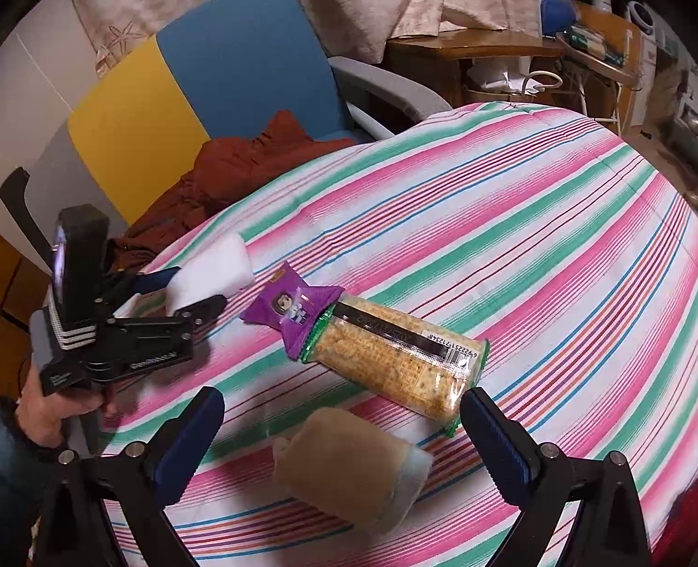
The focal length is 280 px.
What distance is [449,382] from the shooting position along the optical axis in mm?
141

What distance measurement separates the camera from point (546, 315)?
0.157 meters

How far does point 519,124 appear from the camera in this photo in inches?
10.43

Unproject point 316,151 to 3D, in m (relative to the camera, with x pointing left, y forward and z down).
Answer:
(0.039, 0.322, -0.163)

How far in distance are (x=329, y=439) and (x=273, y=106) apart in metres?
0.770

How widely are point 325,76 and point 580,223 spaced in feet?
2.334

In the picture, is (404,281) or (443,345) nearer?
(443,345)

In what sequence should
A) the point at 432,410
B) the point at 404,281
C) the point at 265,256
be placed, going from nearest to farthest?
the point at 432,410, the point at 404,281, the point at 265,256

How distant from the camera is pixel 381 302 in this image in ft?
0.643

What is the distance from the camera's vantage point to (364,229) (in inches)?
9.22

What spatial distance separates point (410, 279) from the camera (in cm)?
19.9

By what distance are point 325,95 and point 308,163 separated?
1.743 ft

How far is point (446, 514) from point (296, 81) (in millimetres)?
846

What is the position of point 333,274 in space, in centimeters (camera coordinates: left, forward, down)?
(1.1, 21.8, -0.7)

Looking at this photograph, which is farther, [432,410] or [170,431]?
[432,410]

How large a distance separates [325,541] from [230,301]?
0.664 feet

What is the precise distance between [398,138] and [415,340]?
8.78 inches

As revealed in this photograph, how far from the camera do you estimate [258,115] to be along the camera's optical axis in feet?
2.080

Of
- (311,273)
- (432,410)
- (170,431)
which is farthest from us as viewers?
(311,273)

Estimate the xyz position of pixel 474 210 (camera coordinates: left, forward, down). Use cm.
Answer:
(-10.4, 21.6, -6.2)

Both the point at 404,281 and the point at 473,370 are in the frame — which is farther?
the point at 404,281

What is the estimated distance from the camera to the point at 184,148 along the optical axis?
0.618 meters

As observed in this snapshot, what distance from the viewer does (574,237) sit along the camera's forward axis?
178mm
